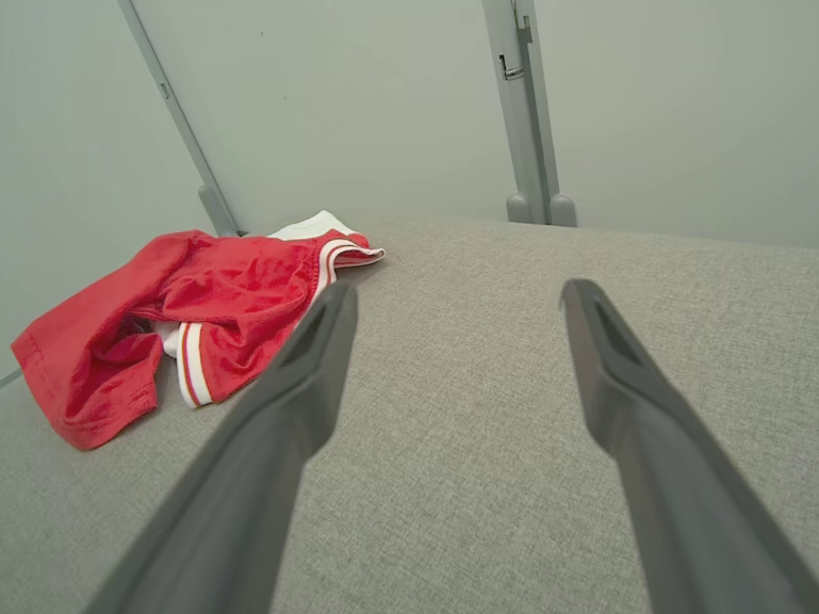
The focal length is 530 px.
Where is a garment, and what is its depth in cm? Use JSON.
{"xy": [208, 300], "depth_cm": 41.0}
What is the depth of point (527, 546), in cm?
20.4
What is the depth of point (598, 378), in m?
0.085
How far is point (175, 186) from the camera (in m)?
1.276
